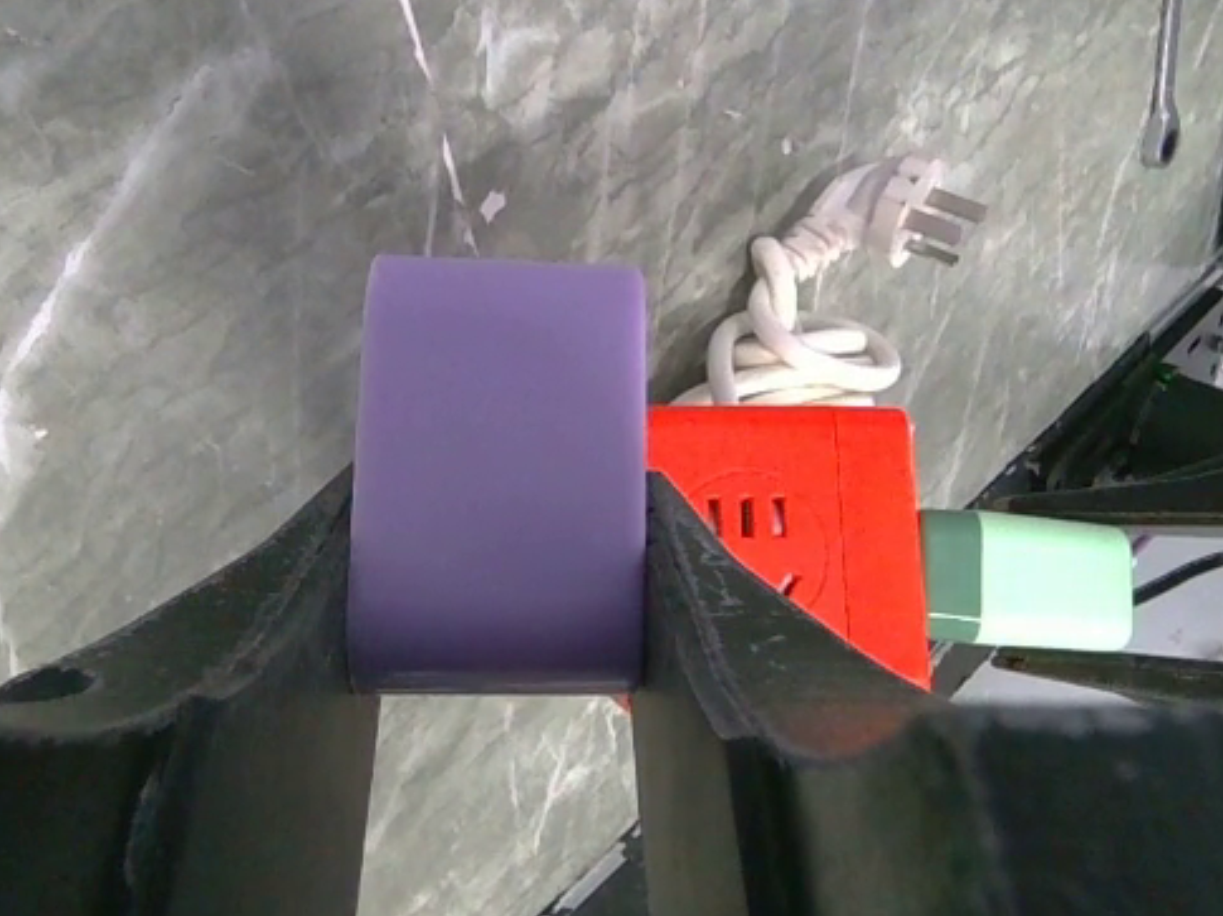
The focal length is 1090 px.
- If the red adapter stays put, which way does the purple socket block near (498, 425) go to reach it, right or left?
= right
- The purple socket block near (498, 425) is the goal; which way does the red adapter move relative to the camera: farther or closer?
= closer
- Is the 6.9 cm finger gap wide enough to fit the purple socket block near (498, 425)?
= Yes.
